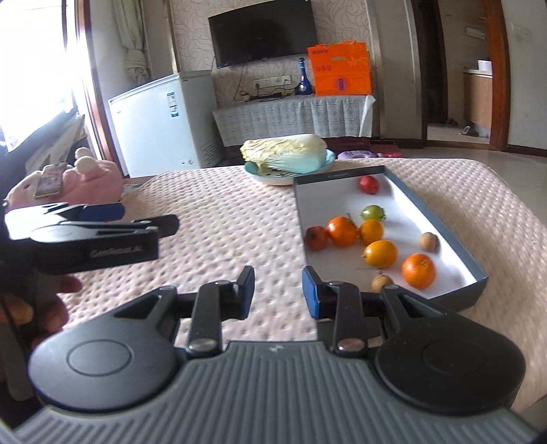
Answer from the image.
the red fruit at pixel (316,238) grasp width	2.9 centimeters
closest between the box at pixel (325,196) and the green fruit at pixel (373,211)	the green fruit
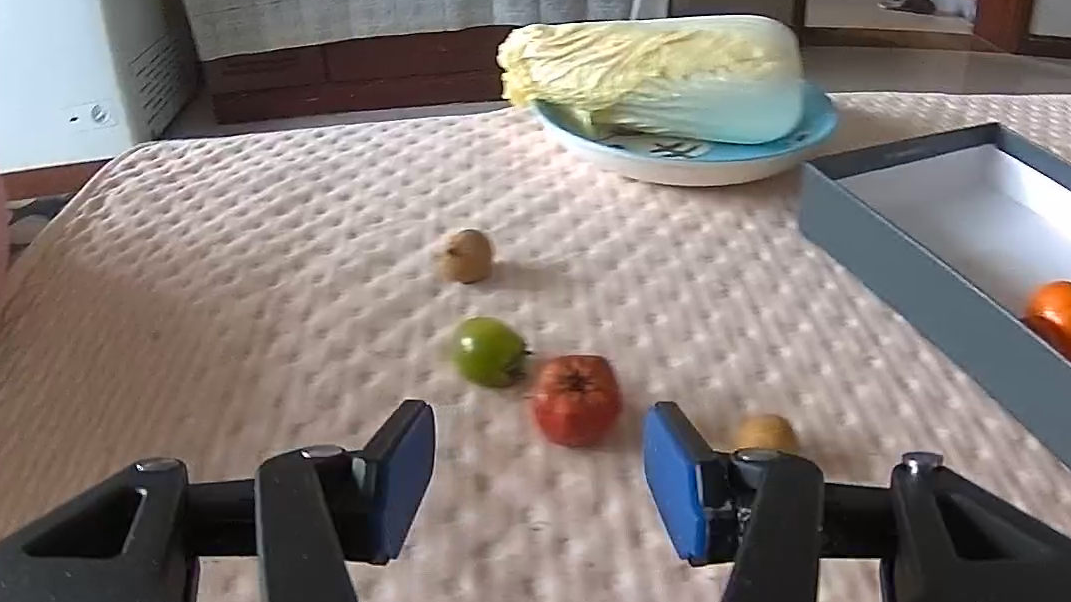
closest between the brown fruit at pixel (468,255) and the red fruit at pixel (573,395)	the red fruit
